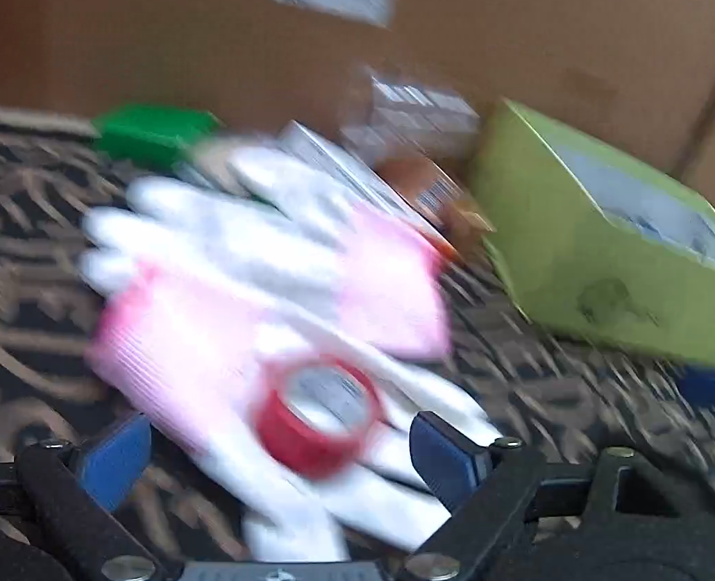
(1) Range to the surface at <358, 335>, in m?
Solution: Close to 0.24 m.
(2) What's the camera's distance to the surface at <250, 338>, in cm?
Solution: Estimated at 20 cm.
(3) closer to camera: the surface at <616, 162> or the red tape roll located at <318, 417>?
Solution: the red tape roll located at <318, 417>
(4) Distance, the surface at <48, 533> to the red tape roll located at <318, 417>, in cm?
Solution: Just about 12 cm.
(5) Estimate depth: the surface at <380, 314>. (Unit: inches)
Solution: About 10 in from the camera.
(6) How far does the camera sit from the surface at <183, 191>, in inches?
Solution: I'd say 10 in.
